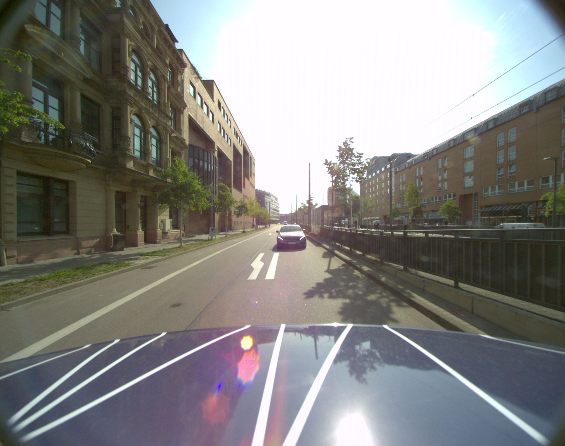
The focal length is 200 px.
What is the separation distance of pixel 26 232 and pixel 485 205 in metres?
52.6

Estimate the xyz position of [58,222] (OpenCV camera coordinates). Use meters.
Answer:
(-10.25, -0.14, 9.05)

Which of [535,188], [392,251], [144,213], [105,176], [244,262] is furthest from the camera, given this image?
[535,188]

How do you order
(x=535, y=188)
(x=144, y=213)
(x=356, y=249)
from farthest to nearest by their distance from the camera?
1. (x=535, y=188)
2. (x=144, y=213)
3. (x=356, y=249)

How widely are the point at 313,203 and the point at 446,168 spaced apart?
33.8 metres

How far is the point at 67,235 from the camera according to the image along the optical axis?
365 inches

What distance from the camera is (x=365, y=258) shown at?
7.23m

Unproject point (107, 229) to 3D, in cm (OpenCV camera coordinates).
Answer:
(-965, 26, 1086)

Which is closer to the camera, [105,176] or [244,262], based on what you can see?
[244,262]

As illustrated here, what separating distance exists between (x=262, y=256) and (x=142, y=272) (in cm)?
510

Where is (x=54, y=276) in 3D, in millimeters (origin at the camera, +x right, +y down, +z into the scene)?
(-7204, 1621, 6228)

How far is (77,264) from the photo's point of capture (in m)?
8.07

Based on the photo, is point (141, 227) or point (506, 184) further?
point (506, 184)

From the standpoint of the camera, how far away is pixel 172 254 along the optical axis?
11.1m

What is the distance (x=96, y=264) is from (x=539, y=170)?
47.4m

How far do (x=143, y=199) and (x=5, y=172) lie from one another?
24.0 feet

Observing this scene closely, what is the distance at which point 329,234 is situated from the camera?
12.8 m

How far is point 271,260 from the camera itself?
894 cm

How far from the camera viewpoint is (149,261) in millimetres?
9183

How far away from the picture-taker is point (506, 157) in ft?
102

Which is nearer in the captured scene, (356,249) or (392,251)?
(392,251)

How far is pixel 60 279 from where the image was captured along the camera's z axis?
19.9 feet

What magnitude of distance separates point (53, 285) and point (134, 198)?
8441 mm
